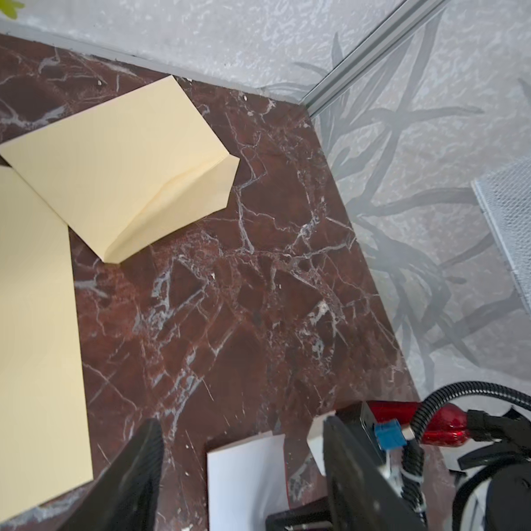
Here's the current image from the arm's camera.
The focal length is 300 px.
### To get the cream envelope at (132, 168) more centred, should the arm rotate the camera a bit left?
yes

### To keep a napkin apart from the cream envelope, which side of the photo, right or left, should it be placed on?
right

